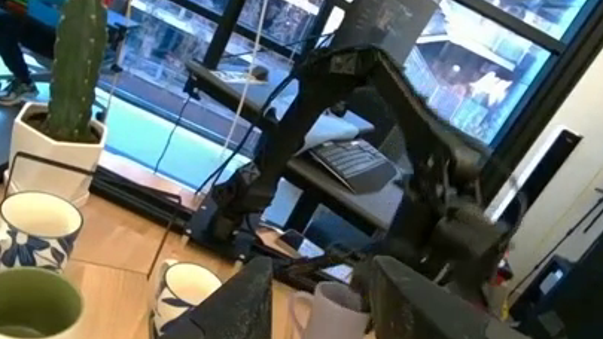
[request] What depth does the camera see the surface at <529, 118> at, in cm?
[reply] 75.9 cm.
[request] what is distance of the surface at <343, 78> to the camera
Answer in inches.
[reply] 28.7 in.
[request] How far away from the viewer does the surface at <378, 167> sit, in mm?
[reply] 1575 mm.
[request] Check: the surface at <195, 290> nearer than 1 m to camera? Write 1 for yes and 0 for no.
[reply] 1
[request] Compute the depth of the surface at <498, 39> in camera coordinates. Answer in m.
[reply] 3.415 m.
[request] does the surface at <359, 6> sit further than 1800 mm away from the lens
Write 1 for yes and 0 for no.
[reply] 0
